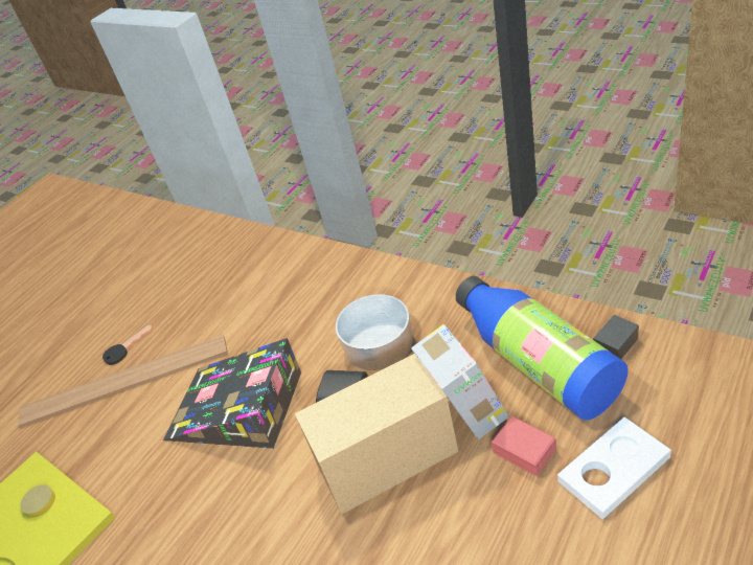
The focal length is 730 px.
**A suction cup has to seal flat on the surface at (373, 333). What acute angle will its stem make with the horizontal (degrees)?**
90

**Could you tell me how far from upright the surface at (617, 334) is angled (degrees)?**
90

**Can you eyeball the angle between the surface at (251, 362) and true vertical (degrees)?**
66

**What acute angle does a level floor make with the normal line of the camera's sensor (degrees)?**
41

